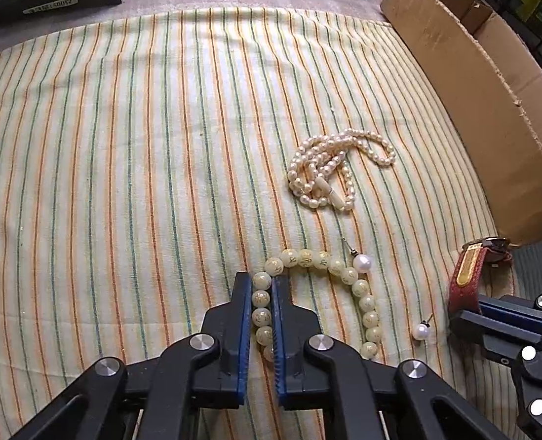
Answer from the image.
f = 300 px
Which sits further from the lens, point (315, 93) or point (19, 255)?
The more distant is point (315, 93).
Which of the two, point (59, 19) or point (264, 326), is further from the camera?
Point (59, 19), I'd say.
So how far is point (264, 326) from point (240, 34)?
6.7 in or so.
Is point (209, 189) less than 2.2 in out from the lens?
no
